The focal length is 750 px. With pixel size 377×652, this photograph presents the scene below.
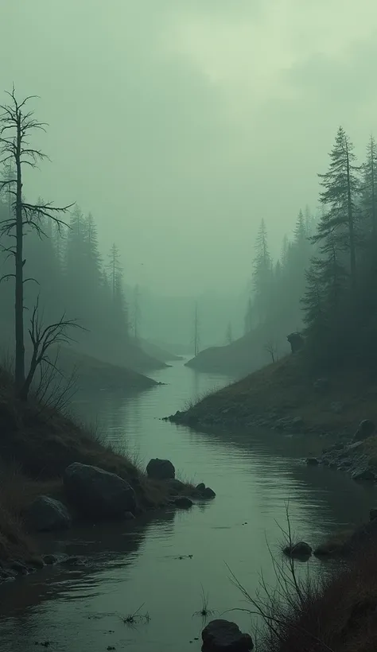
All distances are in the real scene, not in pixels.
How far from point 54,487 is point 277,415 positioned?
39.6 meters

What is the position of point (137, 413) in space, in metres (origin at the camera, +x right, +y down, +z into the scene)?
(-5.10, 8.87, 76.12)

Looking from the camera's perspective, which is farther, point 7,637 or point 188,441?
point 188,441

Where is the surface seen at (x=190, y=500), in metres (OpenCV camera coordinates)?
(0.09, 7.56, 32.66)

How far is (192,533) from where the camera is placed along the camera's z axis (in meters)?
26.7

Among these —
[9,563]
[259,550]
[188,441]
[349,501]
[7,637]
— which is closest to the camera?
[7,637]

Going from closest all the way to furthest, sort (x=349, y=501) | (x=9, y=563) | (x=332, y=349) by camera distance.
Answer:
(x=9, y=563), (x=349, y=501), (x=332, y=349)

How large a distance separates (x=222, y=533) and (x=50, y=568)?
7.60m

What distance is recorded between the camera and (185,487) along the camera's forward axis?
3503cm

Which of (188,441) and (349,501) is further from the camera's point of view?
(188,441)

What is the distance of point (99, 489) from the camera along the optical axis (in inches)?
1110

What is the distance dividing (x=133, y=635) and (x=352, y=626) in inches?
235

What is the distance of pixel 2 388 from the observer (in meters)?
31.9

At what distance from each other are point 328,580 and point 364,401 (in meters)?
48.0

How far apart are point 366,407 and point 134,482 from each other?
3250 cm

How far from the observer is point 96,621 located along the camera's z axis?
1667 centimetres

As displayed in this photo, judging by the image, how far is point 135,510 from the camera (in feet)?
96.9

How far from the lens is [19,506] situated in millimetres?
25281

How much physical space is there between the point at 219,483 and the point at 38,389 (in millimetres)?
10711

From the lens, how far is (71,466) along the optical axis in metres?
28.1

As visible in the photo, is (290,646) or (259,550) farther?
(259,550)

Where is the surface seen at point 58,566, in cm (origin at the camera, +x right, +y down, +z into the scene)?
(-372, 688, 2159)

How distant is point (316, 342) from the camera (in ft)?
227
